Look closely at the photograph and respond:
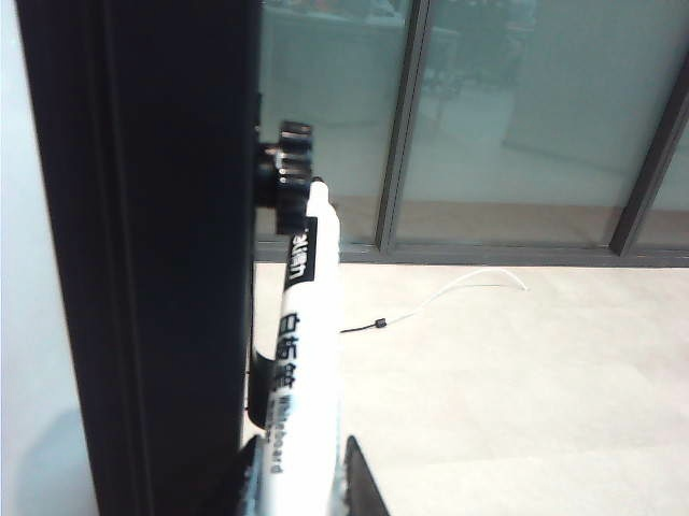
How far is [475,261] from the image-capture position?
6.340ft

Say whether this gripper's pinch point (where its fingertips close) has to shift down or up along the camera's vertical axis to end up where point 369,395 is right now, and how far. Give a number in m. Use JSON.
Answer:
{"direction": "down", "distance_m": 0.334}

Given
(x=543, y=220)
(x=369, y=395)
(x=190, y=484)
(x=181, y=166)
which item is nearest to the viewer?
(x=181, y=166)

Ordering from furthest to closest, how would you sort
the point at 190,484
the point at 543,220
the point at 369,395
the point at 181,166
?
the point at 543,220 → the point at 369,395 → the point at 190,484 → the point at 181,166

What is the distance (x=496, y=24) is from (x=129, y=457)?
1.66 m

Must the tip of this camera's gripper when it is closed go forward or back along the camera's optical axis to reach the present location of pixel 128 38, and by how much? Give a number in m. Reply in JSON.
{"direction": "back", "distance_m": 0.028}

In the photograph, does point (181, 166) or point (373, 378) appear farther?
point (373, 378)

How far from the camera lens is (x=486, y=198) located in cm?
182.2

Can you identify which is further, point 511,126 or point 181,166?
point 511,126

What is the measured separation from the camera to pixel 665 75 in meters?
1.69

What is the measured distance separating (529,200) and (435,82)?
608 mm

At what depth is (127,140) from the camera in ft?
0.25

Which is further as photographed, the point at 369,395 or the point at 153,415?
the point at 369,395

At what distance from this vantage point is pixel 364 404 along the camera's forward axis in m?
1.28

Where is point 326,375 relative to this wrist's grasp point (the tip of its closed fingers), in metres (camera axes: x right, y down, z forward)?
(0.004, -0.012, 0.009)

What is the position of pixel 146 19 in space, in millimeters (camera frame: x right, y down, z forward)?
(-28, -32, 67)

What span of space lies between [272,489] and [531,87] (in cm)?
176.7

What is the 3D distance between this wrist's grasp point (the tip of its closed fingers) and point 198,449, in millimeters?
25

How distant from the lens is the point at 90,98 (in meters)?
0.07

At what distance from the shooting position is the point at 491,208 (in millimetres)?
1848

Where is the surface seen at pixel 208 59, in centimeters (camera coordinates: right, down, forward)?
(-2.0, -2.8, 7.0)

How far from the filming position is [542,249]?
6.488ft

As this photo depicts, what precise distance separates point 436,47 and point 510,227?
2.470 feet

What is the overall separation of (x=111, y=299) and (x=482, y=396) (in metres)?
1.39

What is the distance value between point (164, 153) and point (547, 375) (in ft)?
5.15

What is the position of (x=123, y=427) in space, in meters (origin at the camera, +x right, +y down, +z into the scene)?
(-0.048, 0.036, 0.103)

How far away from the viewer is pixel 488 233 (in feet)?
6.25
